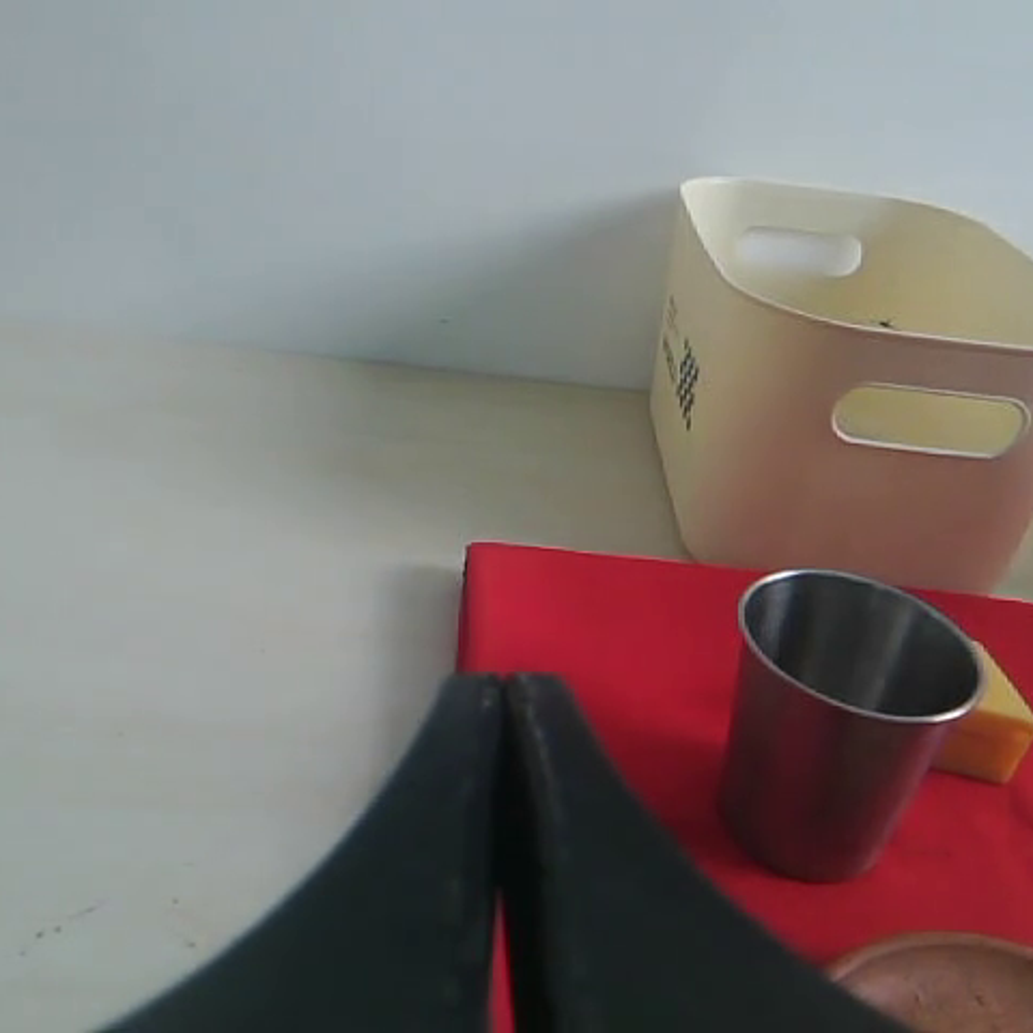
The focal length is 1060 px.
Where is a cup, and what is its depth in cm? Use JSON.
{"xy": [857, 678], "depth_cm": 36.5}
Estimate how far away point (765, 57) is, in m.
0.595
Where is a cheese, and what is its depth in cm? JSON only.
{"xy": [986, 743], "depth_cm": 38.9}
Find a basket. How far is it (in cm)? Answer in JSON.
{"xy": [876, 377], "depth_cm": 44.0}
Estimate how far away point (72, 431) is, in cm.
58.1
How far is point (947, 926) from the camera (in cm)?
33.7
